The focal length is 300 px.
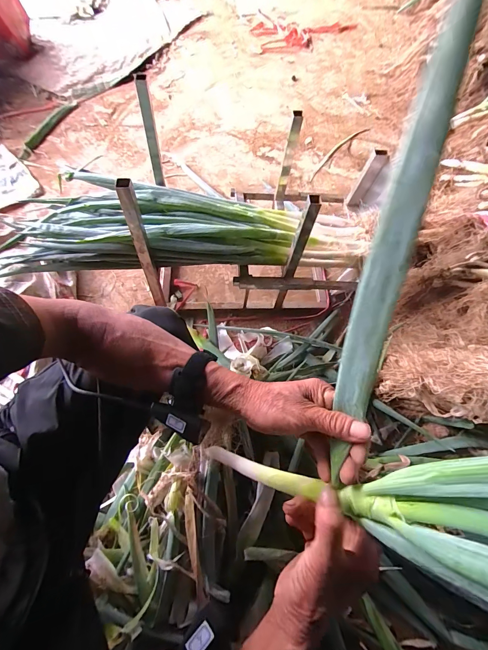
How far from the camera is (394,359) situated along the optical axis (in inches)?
32.27

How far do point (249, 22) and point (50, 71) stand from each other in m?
1.217

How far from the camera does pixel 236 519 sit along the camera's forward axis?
2.077 ft

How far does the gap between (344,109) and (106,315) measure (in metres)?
1.730

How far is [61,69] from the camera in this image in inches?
57.35

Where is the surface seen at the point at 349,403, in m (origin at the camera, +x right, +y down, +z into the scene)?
(0.100, 0.076, 0.287)

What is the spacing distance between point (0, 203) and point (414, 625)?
1.754m

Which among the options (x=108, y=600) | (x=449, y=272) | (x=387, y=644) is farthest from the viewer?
(x=449, y=272)

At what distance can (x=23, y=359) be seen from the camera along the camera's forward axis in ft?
0.867

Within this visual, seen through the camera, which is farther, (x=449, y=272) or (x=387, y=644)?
(x=449, y=272)

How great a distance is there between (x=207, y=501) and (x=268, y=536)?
0.540 ft

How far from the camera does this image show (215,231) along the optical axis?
72.3cm

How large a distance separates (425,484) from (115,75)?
6.463 feet

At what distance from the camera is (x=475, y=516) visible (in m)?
0.206

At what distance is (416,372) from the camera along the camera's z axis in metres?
0.734

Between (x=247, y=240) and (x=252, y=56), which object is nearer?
(x=247, y=240)

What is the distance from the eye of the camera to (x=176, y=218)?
29.58 inches

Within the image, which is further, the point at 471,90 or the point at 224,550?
the point at 471,90

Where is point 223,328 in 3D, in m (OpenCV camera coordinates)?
(-0.066, 0.013, 0.925)

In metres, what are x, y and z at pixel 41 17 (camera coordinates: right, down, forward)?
(-1.118, -1.686, 1.696)

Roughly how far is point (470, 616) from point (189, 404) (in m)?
0.809

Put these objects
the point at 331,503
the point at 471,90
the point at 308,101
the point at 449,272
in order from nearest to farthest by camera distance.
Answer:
the point at 331,503
the point at 449,272
the point at 471,90
the point at 308,101

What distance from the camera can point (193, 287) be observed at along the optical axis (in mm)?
1004
